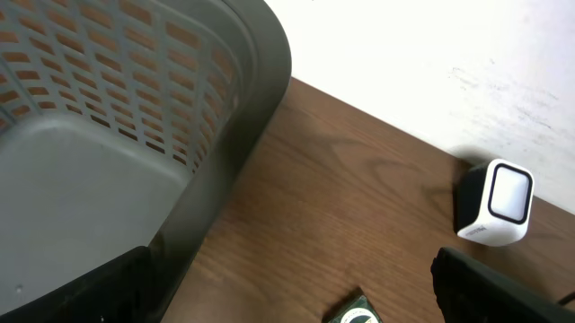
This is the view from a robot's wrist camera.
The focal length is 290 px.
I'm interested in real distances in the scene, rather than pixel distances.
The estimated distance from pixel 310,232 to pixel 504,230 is 29.7 cm.
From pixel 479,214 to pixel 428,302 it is 15.1 cm.
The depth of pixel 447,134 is 51.5 cm.
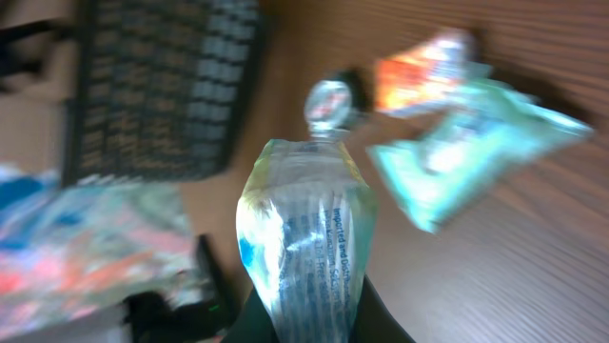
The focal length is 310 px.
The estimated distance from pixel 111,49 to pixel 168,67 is 7.7 cm.
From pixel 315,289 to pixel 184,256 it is 123.9 cm.
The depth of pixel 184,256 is 117.5 cm.
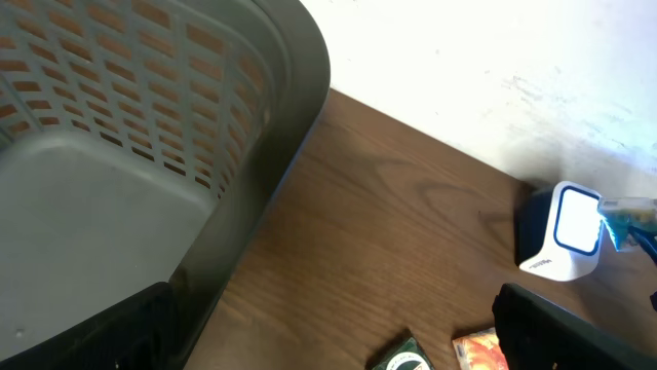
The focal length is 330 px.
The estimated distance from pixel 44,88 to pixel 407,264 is 42.9 cm.
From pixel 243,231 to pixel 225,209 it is 1.2 cm.
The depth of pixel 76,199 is 35.2 cm.
